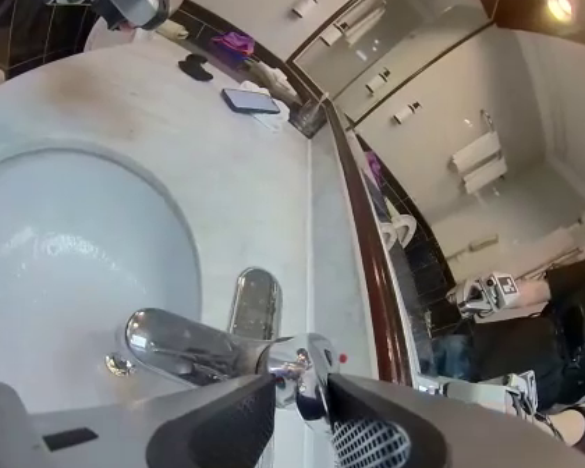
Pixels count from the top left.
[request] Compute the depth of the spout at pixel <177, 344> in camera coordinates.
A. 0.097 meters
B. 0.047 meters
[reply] A. 0.097 meters
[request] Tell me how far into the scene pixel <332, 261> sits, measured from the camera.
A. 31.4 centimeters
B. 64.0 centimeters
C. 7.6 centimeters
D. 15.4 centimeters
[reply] A. 31.4 centimeters
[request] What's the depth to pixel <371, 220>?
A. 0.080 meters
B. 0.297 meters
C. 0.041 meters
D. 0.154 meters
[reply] B. 0.297 meters
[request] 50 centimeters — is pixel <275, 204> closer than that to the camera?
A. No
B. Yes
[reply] B. Yes
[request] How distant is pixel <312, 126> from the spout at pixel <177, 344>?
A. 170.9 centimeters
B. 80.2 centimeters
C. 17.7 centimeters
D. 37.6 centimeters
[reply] B. 80.2 centimeters
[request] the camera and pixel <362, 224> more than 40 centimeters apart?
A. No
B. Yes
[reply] A. No
